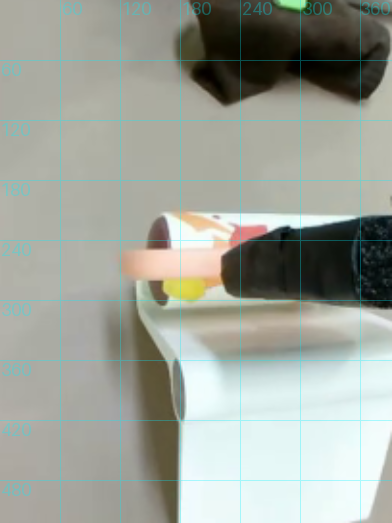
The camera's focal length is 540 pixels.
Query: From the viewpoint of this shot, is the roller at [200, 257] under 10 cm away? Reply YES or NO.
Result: NO
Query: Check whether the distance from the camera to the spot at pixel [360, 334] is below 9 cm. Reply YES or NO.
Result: NO
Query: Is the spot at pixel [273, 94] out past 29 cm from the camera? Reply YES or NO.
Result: YES
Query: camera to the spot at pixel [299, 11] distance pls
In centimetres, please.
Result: 36.0
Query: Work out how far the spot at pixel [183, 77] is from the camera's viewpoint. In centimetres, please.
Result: 38.1
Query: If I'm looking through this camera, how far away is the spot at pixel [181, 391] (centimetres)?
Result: 18.6
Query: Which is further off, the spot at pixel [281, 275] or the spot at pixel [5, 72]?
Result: spot at pixel [5, 72]
